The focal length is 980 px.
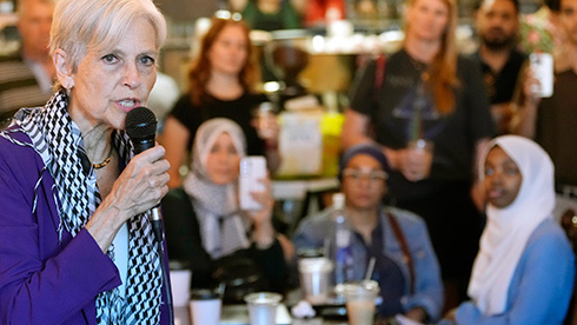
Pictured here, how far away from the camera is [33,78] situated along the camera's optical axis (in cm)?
447

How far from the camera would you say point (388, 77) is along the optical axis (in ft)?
13.7

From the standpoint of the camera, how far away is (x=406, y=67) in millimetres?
4187

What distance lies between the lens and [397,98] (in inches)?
163

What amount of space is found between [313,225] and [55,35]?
2.28 metres

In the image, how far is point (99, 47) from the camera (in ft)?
5.40

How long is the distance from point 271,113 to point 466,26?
15.5 ft

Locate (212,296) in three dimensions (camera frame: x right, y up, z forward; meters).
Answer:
(-0.22, -0.38, 2.78)

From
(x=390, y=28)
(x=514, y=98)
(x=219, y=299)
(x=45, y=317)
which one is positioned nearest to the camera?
(x=45, y=317)

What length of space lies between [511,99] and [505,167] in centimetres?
166

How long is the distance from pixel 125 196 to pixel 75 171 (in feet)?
0.55

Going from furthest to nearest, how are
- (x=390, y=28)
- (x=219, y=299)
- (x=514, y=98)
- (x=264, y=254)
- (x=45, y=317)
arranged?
(x=390, y=28)
(x=514, y=98)
(x=264, y=254)
(x=219, y=299)
(x=45, y=317)

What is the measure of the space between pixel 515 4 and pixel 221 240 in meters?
2.12

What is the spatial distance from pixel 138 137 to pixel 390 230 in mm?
2230

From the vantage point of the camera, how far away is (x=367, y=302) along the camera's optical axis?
285 centimetres

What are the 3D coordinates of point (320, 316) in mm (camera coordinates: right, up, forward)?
(101, -479, 3042)

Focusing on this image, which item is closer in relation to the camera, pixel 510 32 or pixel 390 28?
pixel 510 32

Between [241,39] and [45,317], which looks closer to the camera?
[45,317]

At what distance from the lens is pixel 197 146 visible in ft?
13.2

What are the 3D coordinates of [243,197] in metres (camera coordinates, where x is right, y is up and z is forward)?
(-0.17, -0.13, 3.76)

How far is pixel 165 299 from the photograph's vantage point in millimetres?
1852

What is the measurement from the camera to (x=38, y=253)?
1.62 m

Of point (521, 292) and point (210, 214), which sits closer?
point (521, 292)
